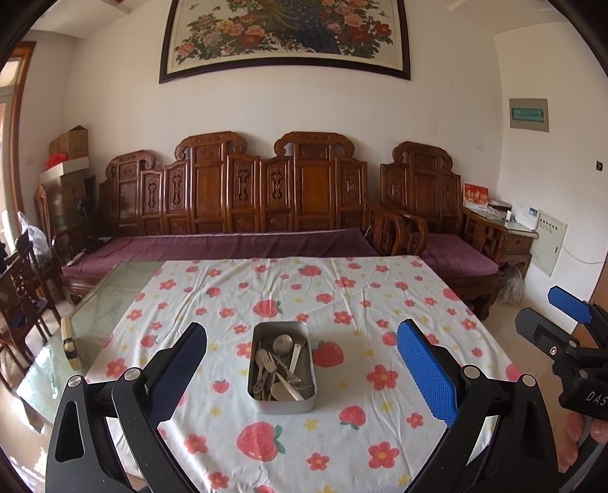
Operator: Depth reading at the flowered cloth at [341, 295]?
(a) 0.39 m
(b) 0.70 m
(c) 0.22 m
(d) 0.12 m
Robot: (b)
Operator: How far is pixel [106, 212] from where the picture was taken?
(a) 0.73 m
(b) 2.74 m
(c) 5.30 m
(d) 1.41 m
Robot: (d)
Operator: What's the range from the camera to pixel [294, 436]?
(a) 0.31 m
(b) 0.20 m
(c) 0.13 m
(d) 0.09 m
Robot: (a)
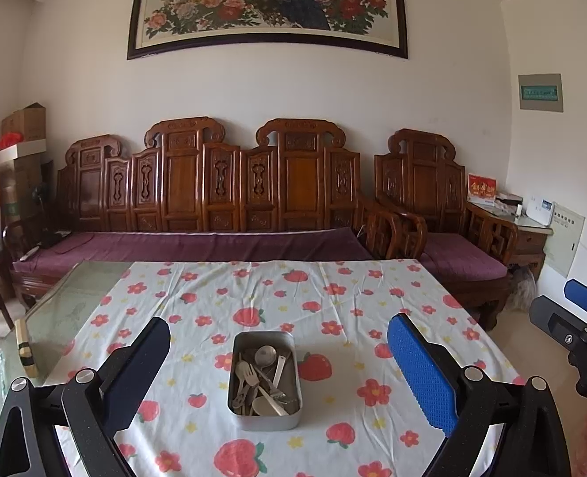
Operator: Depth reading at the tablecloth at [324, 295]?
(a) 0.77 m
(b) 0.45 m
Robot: (a)
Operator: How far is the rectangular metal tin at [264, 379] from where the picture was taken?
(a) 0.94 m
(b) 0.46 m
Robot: (b)
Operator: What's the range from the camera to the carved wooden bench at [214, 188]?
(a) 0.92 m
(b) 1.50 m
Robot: (b)
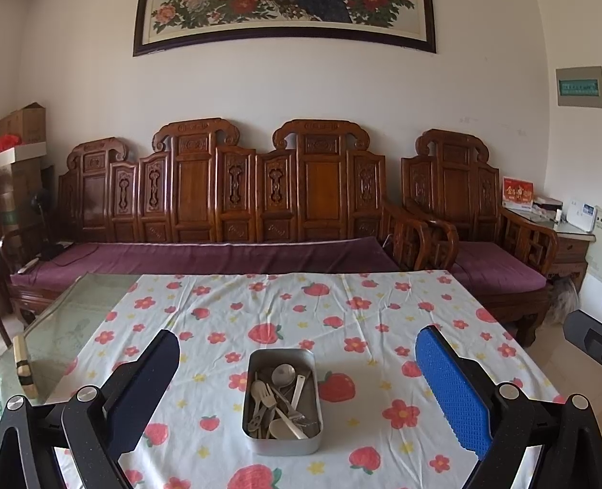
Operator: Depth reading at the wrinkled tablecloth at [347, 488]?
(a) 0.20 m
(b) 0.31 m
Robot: (b)
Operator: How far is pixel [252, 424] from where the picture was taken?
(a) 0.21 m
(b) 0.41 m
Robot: (b)
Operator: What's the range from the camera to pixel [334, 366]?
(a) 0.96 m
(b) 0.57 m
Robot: (b)
